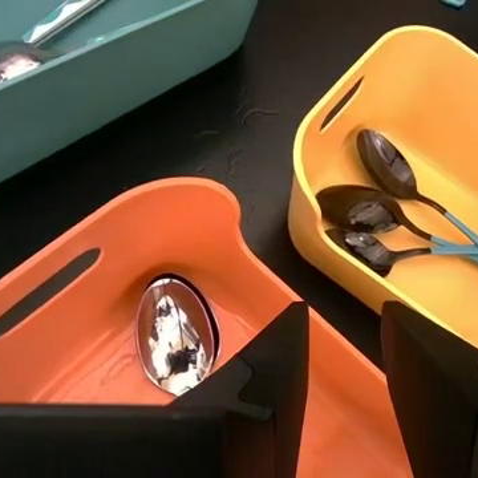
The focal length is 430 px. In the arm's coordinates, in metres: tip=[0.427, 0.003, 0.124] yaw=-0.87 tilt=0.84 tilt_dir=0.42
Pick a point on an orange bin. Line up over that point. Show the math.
Orange bin: pixel (63, 360)
Going straight down, the gripper lands at: (253, 384)
Error right in the picture ≈ -0.088 m
Error up in the picture ≈ 0.005 m
Picture right, in the arm's axes = (cos(yaw), sin(yaw)) = (cos(-0.87), sin(-0.87)) = (0.645, -0.764)
Picture up, in the arm's axes = (-sin(yaw), cos(yaw)) = (0.764, 0.645)
Move = error right · picture right + error up · picture up = -0.088 · (0.645, -0.764) + 0.005 · (0.764, 0.645) = (-0.053, 0.070) m
Goal = tip + move = (0.427, 0.003) + (-0.053, 0.070) = (0.374, 0.073) m
Distance to move = √((-0.053)² + 0.070²) = 0.088 m
Lined up already (within 0.02 m)? 0.088 ≥ 0.02, so no
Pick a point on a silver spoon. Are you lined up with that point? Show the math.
Silver spoon: pixel (177, 332)
Going straight down, the gripper lands at: (253, 384)
Error right in the picture ≈ -0.041 m
Error up in the picture ≈ 0.019 m
Picture right, in the arm's axes = (cos(yaw), sin(yaw)) = (cos(-0.87), sin(-0.87)) = (0.645, -0.764)
Picture up, in the arm's axes = (-sin(yaw), cos(yaw)) = (0.764, 0.645)
Move = error right · picture right + error up · picture up = -0.041 · (0.645, -0.764) + 0.019 · (0.764, 0.645) = (-0.012, 0.044) m
Goal = tip + move = (0.427, 0.003) + (-0.012, 0.044) = (0.415, 0.047) m
Distance to move = √((-0.012)² + 0.044²) = 0.046 m
Lined up (within 0.02 m)? 0.046 ≥ 0.02, so no
